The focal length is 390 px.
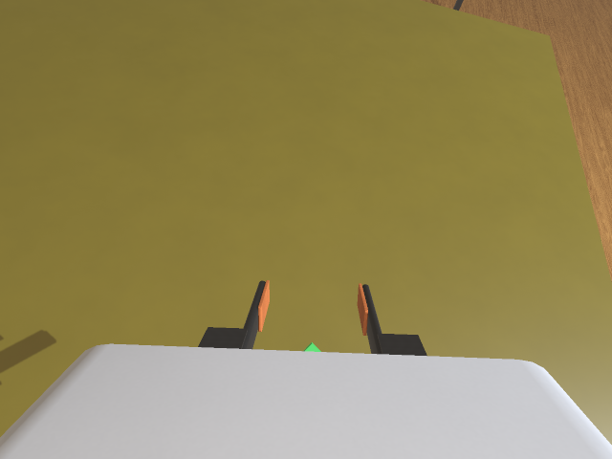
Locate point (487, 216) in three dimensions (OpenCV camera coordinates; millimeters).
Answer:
(200, -14, 435)

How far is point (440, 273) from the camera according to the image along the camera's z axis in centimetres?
38.3

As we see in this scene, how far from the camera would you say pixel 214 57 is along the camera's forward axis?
1.741 ft

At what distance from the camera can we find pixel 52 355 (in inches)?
11.41

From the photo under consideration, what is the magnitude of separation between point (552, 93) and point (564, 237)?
293 millimetres

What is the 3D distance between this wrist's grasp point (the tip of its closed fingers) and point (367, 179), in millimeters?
292

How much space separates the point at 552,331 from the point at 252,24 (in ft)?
1.828

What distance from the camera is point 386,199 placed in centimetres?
42.8

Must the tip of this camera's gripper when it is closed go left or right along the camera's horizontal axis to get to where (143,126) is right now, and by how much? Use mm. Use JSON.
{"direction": "left", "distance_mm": 184}

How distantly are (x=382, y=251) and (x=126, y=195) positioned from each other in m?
0.255

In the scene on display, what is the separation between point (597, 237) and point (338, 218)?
296 mm

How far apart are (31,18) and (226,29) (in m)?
0.254

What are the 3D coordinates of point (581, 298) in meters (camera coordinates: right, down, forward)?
(0.273, 0.069, 0.389)

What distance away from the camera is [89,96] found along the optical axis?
453mm

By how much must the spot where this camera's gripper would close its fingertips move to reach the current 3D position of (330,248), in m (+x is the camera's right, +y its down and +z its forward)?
(0.020, -0.009, 0.212)

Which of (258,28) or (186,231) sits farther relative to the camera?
(258,28)

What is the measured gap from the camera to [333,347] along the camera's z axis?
1.064 ft

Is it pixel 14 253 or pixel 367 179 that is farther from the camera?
pixel 367 179

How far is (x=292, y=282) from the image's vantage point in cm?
35.3

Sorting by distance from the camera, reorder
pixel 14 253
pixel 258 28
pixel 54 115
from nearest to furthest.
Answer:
pixel 14 253, pixel 54 115, pixel 258 28

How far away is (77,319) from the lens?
12.09 inches

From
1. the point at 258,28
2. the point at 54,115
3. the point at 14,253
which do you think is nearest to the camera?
the point at 14,253

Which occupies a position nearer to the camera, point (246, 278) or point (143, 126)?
point (246, 278)

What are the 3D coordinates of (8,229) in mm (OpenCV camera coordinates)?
(-260, 0, 343)

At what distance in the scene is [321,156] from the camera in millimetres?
452

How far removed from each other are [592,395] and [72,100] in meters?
0.592
